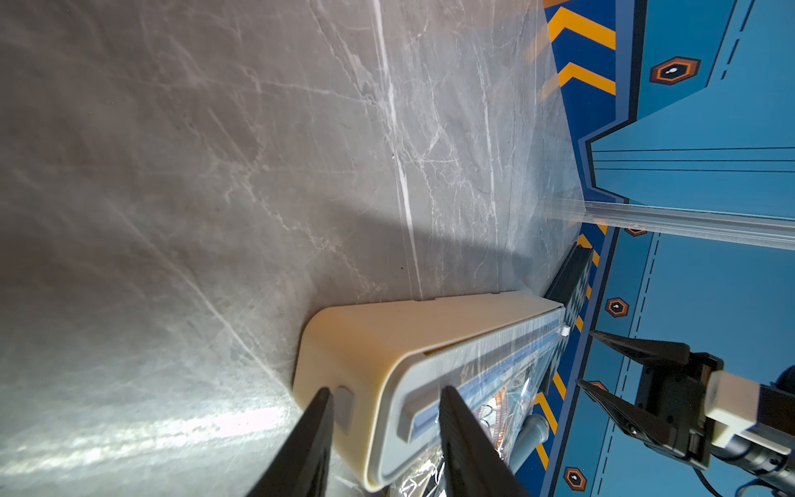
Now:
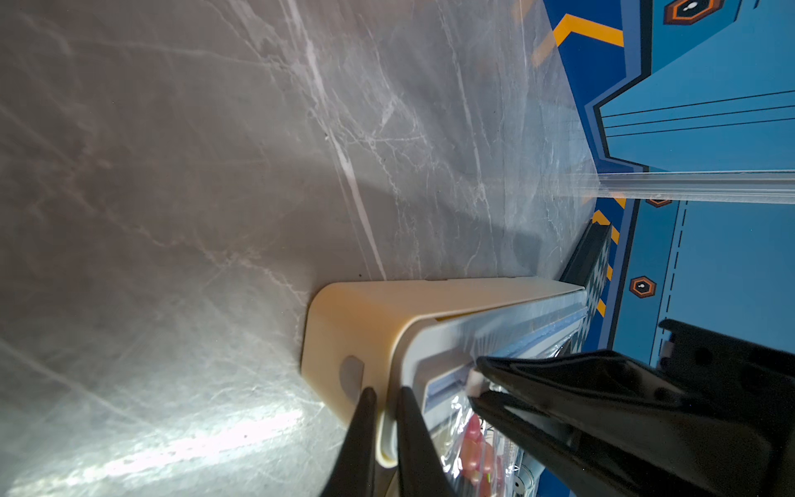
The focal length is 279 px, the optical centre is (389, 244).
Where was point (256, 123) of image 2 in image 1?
[352, 144]
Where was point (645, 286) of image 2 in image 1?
[619, 306]
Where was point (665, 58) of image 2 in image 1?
[648, 109]
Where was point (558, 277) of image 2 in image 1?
[544, 292]
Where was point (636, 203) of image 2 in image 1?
[616, 230]
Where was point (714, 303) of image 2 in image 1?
[677, 327]
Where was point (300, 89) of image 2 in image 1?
[381, 119]
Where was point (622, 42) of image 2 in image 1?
[614, 91]
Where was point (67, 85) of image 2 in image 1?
[255, 112]
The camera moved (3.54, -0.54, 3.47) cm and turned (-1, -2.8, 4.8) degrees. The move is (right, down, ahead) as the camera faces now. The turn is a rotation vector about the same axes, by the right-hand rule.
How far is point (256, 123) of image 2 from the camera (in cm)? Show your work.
In image 1: (352, 144)
Lens distortion: small
With the camera's turn undone = (352, 144) rotated by (1, 2.8, -4.8) degrees = (357, 142)
Disparity in x = 357 - 256 = 101 px
Pixels from centre = 357 - 389 = -32 px
Depth = (focal length * move right - pixels from centre * move ahead) / disparity = (279 * 3.54 - (-32) * 3.47) / 101 = (987.66 - (-111.04)) / 101 = 1098.7 / 101 = 10.9 cm
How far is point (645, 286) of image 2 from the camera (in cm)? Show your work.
In image 1: (619, 306)
Lens distortion: small
With the camera's turn undone = (619, 306) rotated by (1, 2.8, -4.8) degrees = (647, 283)
Disparity in y = 283 - 286 = -3 px, too small to triangulate
Estimated depth: about 62.3 cm
